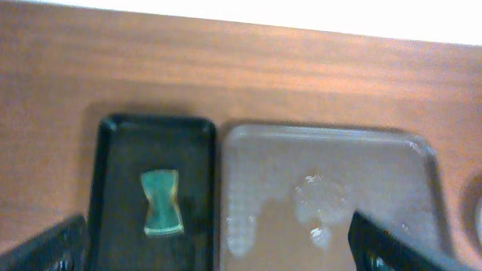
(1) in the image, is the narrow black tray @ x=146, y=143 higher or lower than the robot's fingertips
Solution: The narrow black tray @ x=146, y=143 is higher in the image.
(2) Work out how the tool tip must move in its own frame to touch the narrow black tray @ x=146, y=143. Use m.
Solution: You'd move 0.126 m to the left, 0.143 m down and 0.328 m forward.
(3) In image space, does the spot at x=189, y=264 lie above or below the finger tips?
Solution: In the photo, the spot at x=189, y=264 is below the finger tips.
